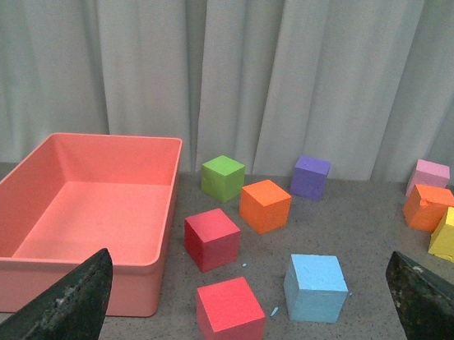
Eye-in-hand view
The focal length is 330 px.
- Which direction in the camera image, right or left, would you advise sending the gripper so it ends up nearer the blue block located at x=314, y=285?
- Right.
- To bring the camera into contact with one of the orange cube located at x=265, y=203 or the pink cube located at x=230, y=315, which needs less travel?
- The pink cube.
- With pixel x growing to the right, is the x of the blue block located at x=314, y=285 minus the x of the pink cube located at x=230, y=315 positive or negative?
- Positive.
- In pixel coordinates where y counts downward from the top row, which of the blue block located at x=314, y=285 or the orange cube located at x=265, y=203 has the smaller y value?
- The orange cube.
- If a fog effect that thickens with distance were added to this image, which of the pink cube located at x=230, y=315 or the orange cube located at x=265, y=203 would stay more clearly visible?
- The pink cube.
